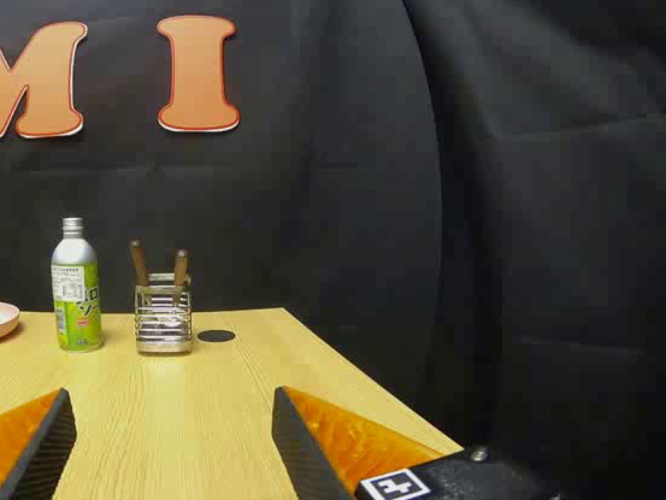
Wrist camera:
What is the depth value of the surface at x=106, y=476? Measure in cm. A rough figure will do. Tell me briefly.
The distance between the lens and the surface at x=106, y=476 is 18 cm.

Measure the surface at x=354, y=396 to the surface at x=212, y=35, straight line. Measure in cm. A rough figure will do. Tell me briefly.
The Euclidean distance from the surface at x=354, y=396 to the surface at x=212, y=35 measures 81 cm.

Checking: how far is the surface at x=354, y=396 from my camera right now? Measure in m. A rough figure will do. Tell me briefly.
The surface at x=354, y=396 is at a depth of 0.35 m.

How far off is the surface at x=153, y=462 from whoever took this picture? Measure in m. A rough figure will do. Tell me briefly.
The surface at x=153, y=462 is at a depth of 0.21 m.

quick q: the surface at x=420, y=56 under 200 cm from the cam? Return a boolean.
True

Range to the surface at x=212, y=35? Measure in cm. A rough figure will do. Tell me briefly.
The distance from the camera to the surface at x=212, y=35 is 71 cm.

